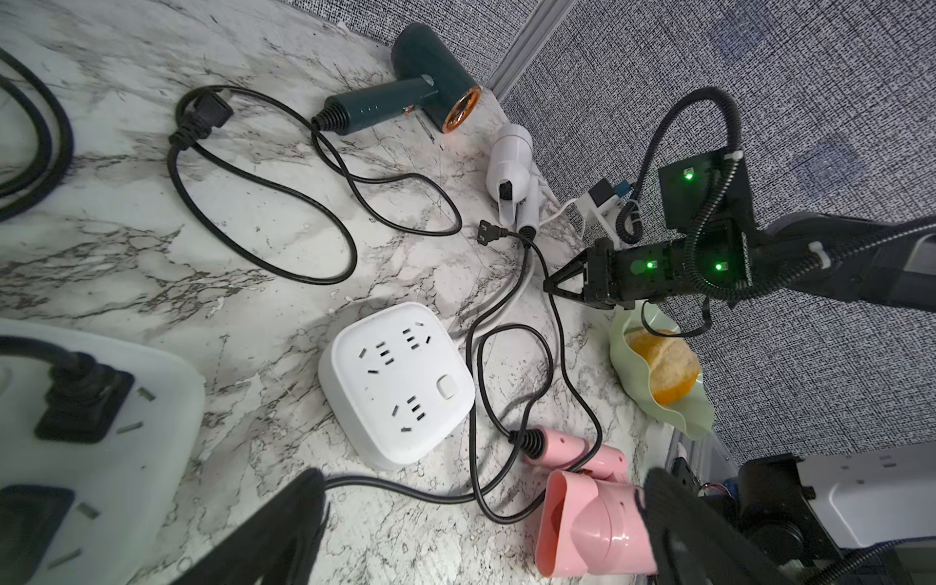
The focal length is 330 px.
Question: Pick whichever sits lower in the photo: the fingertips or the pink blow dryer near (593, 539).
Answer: The pink blow dryer near (593, 539).

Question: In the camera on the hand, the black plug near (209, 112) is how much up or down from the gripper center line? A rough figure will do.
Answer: Up 9 centimeters.

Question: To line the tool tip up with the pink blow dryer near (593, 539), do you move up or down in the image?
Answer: Down.

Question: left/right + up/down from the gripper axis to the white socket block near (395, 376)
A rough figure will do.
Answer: Left 6 centimeters; down 6 centimeters.

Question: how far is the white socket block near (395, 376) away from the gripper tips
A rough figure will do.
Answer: 14 centimeters.

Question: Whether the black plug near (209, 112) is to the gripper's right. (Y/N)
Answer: N.

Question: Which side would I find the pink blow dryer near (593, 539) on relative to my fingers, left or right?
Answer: Right.

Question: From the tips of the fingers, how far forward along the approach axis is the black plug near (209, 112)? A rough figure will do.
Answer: 20 centimeters.

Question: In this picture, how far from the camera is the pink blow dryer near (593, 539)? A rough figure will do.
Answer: 25 centimeters.

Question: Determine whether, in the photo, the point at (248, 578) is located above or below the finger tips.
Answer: Below.

